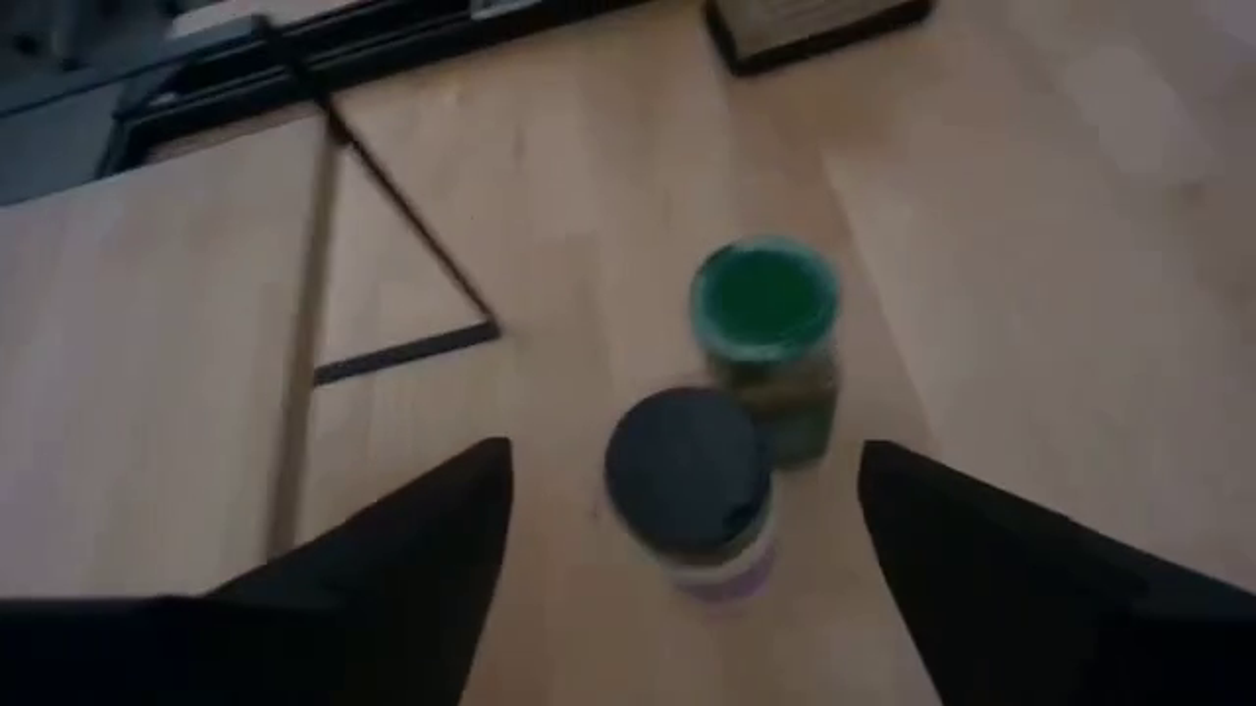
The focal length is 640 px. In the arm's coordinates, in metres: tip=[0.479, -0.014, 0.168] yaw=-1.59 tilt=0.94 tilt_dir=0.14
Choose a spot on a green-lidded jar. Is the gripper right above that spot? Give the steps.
Green-lidded jar: pixel (766, 293)
Where the gripper would land: (752, 632)
Error right in the image ≈ 0.019 m
Error up in the image ≈ 0.076 m
Image right, in the arm's axes = (cos(yaw), sin(yaw)) = (cos(-1.59), sin(-1.59)) = (-0.019, -1.000)
Image up, in the arm's axes = (-sin(yaw), cos(yaw)) = (1.000, -0.019)
Move = error right · image right + error up · image up = 0.019 · (-0.019, -1.000) + 0.076 · (1.000, -0.019) = (0.076, -0.020) m
Target = tip + move = (0.479, -0.014) + (0.076, -0.020) = (0.555, -0.034) m
Distance to move = √(0.076² + (-0.020)²) = 0.079 m
Lined up (within 0.02 m)? 0.079 ≥ 0.02, so no
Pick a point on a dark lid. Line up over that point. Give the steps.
Dark lid: pixel (687, 459)
Where the gripper would land: (752, 632)
Error right in the image ≈ -0.007 m
Error up in the image ≈ 0.026 m
Image right, in the arm's axes = (cos(yaw), sin(yaw)) = (cos(-1.59), sin(-1.59)) = (-0.019, -1.000)
Image up, in the arm's axes = (-sin(yaw), cos(yaw)) = (1.000, -0.019)
Move = error right · image right + error up · image up = -0.007 · (-0.019, -1.000) + 0.026 · (1.000, -0.019) = (0.026, 0.007) m
Target = tip + move = (0.479, -0.014) + (0.026, 0.007) = (0.505, -0.007) m
Distance to move = √(0.026² + 0.007²) = 0.027 m
Lined up before the move (within 0.02 m)? 0.027 ≥ 0.02, so no
